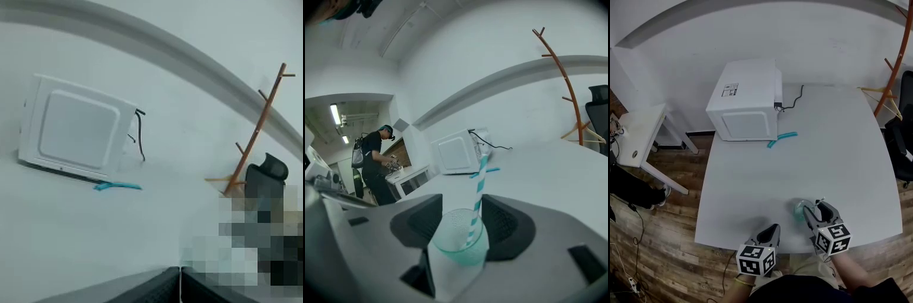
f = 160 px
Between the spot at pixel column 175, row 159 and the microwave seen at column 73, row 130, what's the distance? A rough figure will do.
Roughly 86 centimeters in a straight line.

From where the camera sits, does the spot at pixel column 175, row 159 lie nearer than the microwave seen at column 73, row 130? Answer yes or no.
No

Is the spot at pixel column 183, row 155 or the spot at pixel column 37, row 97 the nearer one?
The spot at pixel column 37, row 97, it seems.

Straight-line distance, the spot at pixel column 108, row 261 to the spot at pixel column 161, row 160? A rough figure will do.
roughly 96 centimeters

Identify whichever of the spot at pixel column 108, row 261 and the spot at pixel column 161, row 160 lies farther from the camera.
Looks like the spot at pixel column 161, row 160.

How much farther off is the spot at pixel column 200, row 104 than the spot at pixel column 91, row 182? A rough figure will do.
It's 65 centimeters deeper.

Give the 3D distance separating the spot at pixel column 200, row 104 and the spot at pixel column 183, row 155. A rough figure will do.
39 centimeters

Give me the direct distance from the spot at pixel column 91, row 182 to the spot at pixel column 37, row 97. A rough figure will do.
Approximately 28 centimeters.

